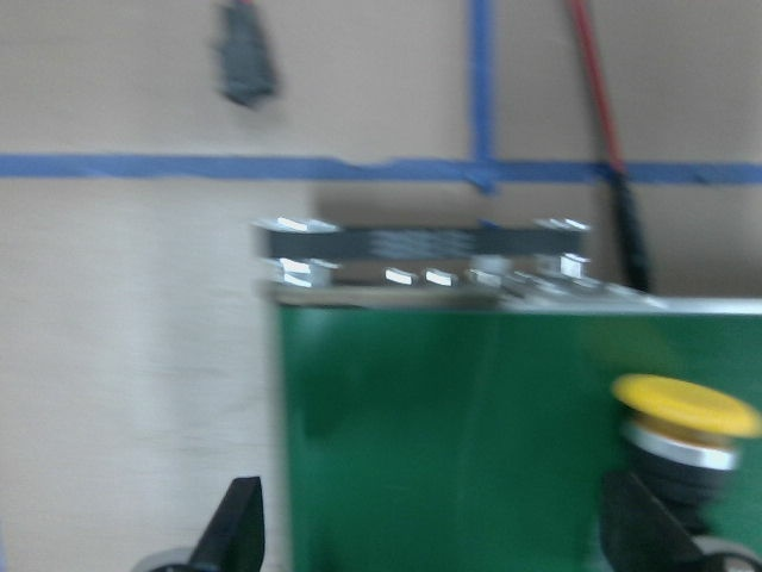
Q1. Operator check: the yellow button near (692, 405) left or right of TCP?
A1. Right.

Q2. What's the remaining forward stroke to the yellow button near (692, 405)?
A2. Approx. 0.040 m.

